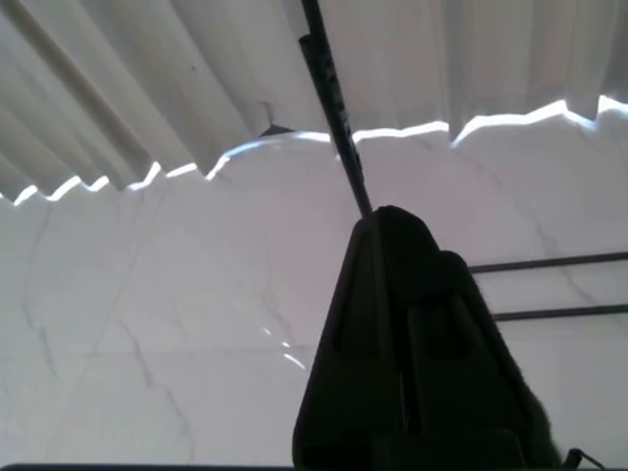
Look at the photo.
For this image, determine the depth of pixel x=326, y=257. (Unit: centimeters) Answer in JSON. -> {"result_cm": 126.5}
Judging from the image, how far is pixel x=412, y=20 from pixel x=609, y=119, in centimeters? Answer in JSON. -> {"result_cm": 69.7}
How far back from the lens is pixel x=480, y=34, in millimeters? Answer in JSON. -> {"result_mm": 1217}
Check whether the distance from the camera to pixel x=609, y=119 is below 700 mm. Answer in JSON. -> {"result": false}
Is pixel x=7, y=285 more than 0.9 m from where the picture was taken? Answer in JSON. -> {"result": true}
